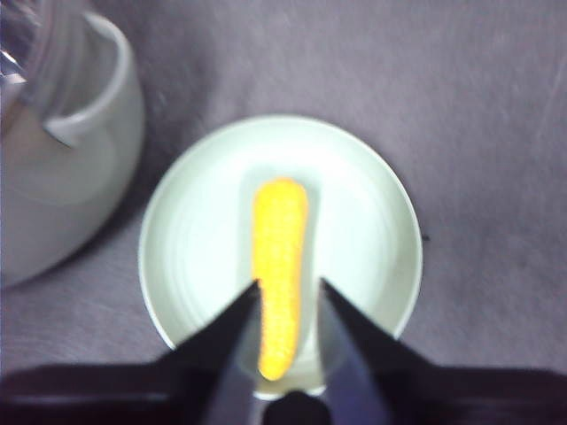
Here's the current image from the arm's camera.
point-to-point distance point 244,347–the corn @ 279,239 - 17.6 centimetres
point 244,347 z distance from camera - 9.8 centimetres
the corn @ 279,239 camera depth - 27.3 centimetres
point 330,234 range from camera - 31.0 centimetres
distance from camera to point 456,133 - 33.3 centimetres
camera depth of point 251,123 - 31.6 centimetres
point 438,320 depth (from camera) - 29.1 centimetres
